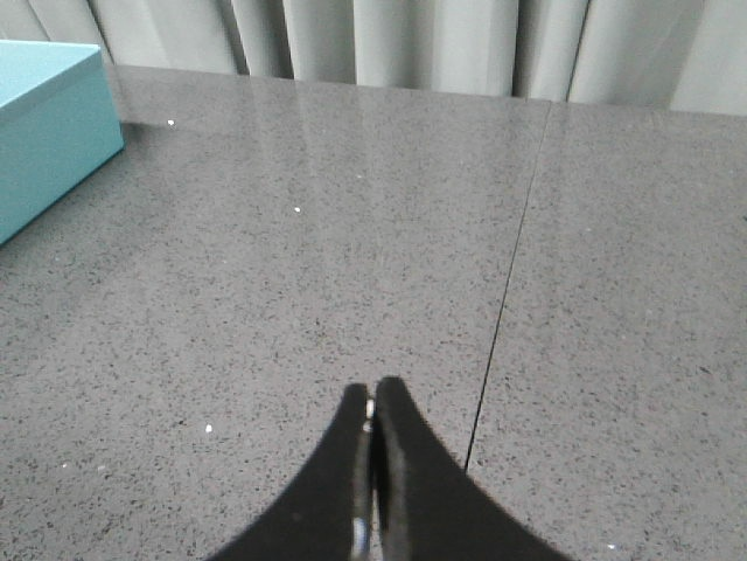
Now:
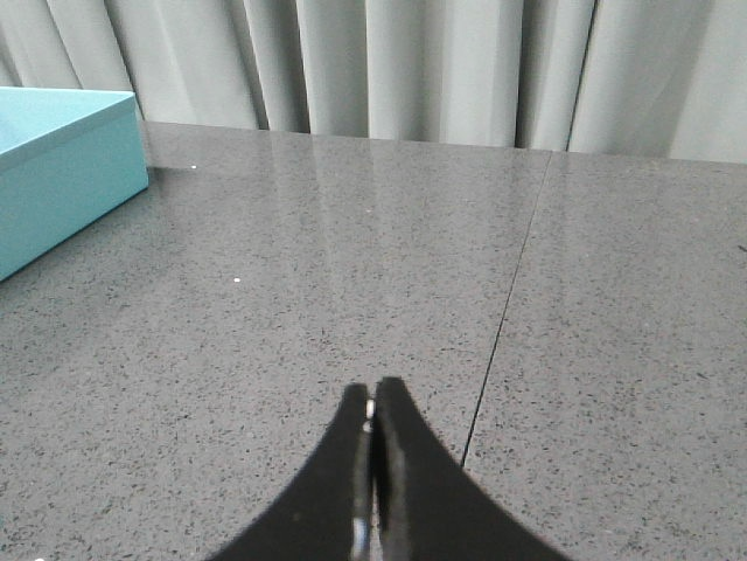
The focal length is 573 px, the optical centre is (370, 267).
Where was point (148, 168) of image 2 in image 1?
[122, 126]
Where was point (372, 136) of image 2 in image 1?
[360, 82]
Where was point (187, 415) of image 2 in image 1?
[182, 421]
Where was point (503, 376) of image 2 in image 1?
[504, 373]
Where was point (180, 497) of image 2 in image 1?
[180, 514]
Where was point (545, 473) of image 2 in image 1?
[548, 483]
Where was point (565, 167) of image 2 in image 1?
[565, 121]
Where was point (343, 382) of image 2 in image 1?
[341, 382]
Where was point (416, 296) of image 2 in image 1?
[412, 279]
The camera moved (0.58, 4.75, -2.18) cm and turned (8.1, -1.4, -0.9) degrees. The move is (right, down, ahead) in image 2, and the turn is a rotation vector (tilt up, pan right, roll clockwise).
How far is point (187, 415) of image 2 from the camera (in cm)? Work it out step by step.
Same point in image 1: (182, 421)
Lens distortion: small
With the camera's turn undone = (182, 421) rotated by (-8.1, 1.4, 0.9) degrees = (185, 507)
Shift in y = 507 − 415 = 92 px
Pixels from centre = 507 − 267 = 240 px
Depth = (focal length × move down − pixels from centre × move ahead) / shift = (573 × 4.75 − 240 × (-2.18)) / 92 = (2721.75 − (-523.2)) / 92 = 3244.95 / 92 = 35.3 cm
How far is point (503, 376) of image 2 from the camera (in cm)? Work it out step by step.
Same point in image 1: (504, 373)
Lens distortion: small
With the camera's turn undone = (504, 373) rotated by (-8.1, 1.4, 0.9) degrees = (522, 463)
Shift in y = 463 − 376 = 87 px
Pixels from centre = 463 − 267 = 196 px
Depth = (focal length × move down − pixels from centre × move ahead) / shift = (573 × 4.75 − 196 × (-2.18)) / 87 = (2721.75 − (-427.28)) / 87 = 3149.03 / 87 = 36.2 cm
